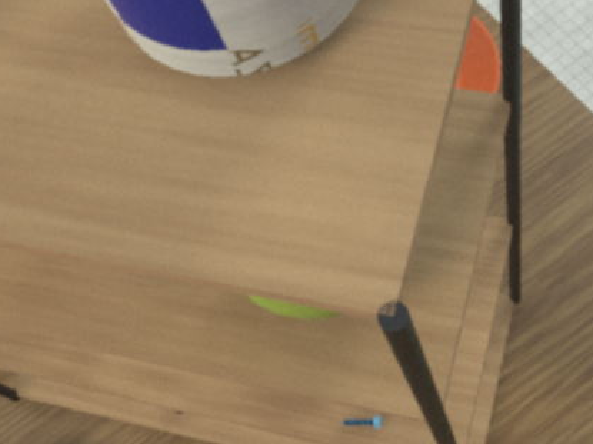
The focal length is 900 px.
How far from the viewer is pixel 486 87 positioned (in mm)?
778

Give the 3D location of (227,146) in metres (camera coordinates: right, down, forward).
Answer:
(-0.021, -0.024, 0.284)

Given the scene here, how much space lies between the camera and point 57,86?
30.9 centimetres

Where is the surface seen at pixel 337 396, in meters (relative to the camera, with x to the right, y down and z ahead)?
(0.019, 0.078, 0.398)

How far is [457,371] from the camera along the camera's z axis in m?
0.54

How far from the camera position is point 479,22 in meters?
0.80

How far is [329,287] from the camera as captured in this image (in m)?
0.26

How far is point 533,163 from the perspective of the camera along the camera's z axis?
758 mm

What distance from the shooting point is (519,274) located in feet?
2.15

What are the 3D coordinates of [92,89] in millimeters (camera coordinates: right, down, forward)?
(-67, -44, 305)

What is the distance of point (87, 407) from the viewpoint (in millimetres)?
754

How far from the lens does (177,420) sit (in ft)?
2.40
